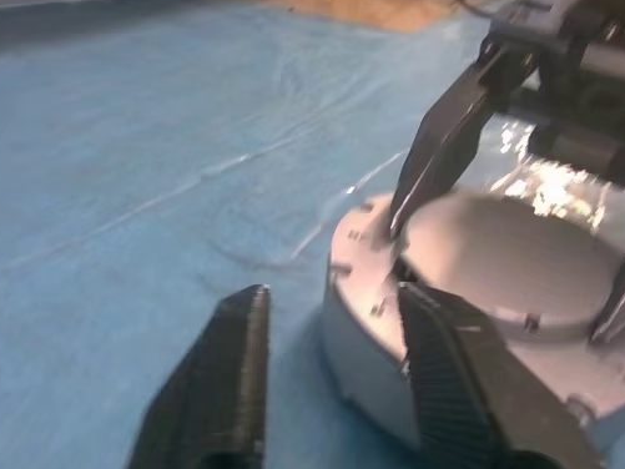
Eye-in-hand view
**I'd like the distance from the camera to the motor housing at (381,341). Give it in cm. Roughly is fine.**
12

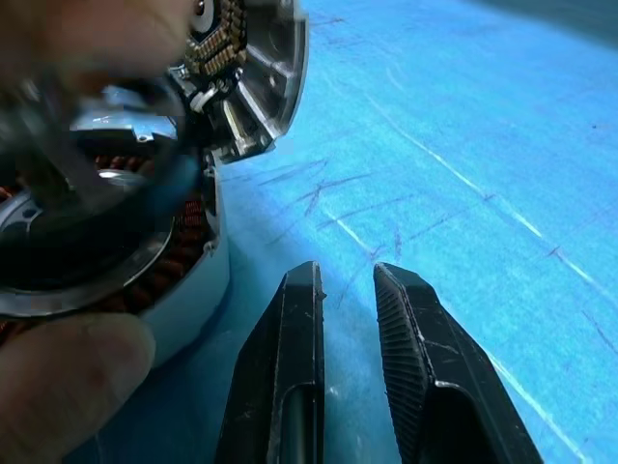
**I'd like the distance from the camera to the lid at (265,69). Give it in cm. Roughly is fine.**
10

